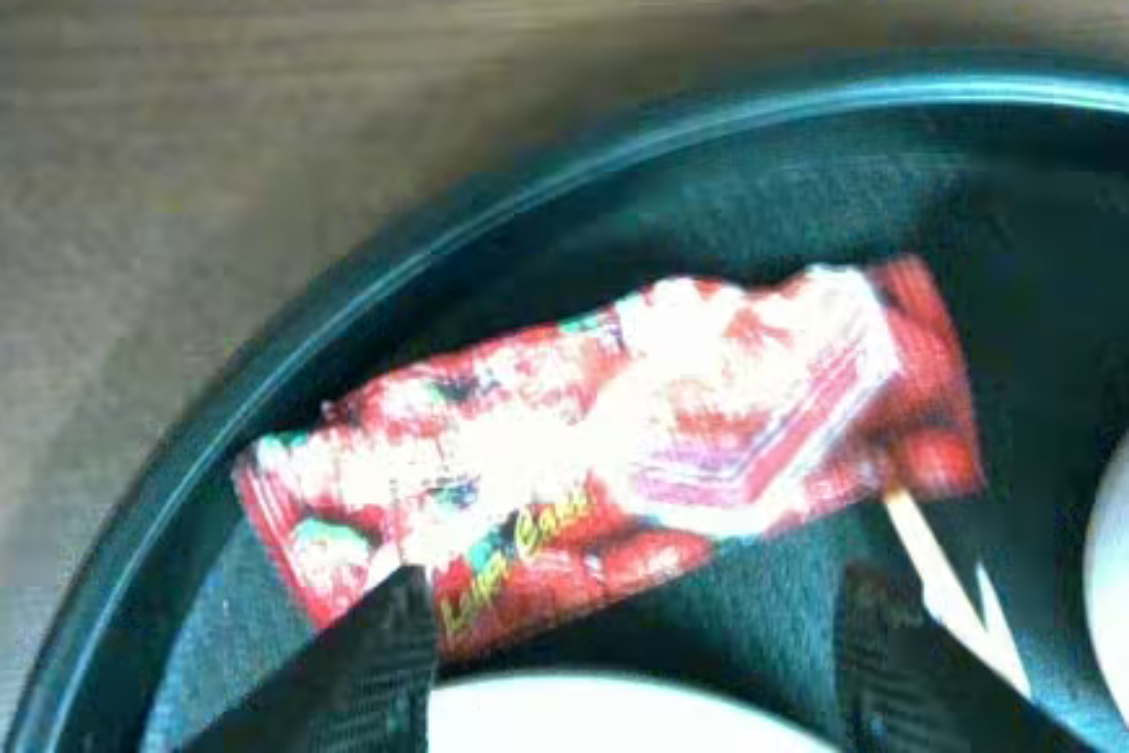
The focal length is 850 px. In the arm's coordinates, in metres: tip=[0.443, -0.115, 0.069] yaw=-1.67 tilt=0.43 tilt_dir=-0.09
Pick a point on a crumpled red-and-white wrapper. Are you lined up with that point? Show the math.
Crumpled red-and-white wrapper: pixel (619, 455)
Going straight down, the gripper lands at: (637, 483)
Offset right in the image ≈ -0.003 m
Offset up in the image ≈ 0.005 m
Image right, in the arm's axes = (cos(yaw), sin(yaw)) = (cos(-1.67), sin(-1.67)) = (-0.099, -0.995)
Image up, in the arm's axes = (-sin(yaw), cos(yaw)) = (0.995, -0.099)
Move = offset right × image right + offset up × image up = -0.003 × (-0.099, -0.995) + 0.005 × (0.995, -0.099) = (0.005, 0.002) m
New position = tip + move = (0.443, -0.115) + (0.005, 0.002) = (0.448, -0.113) m
Length of the move = √(0.005² + 0.002²) = 0.005 m
Lined up (within 0.02 m)? 0.005 < 0.02, so yes
